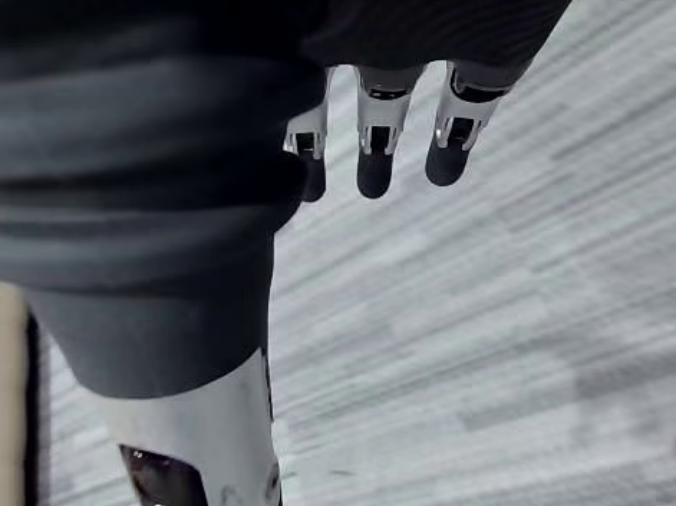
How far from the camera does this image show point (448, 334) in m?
0.645

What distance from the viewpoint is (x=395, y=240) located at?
2.379 ft

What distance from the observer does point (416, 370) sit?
657 mm

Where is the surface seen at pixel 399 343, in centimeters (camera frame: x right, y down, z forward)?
(9.7, 14.3, 68.2)

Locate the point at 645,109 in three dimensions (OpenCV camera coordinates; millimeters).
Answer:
(404, -188, 590)

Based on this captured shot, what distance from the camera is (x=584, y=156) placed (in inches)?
24.09

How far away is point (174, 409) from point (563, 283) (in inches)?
24.14

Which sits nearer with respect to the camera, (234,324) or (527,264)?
(234,324)

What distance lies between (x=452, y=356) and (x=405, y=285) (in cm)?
13.2

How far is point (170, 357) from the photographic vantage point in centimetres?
6.0

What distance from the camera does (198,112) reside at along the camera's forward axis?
4.7cm

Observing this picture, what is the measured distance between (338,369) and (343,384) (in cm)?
2.9

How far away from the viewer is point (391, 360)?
0.685 meters

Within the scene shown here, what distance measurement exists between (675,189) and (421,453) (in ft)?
1.571

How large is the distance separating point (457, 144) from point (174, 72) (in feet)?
0.424

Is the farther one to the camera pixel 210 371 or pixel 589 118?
pixel 589 118

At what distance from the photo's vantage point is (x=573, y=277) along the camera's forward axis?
0.579 meters

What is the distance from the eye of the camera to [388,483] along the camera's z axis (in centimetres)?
64.0

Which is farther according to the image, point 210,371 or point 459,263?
point 459,263

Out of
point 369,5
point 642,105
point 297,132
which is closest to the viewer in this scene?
point 369,5

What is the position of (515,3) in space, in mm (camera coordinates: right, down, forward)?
(25, -36, 64)

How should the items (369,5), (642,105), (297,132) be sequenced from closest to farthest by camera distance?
(369,5) < (297,132) < (642,105)

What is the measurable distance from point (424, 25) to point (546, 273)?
1.970 ft
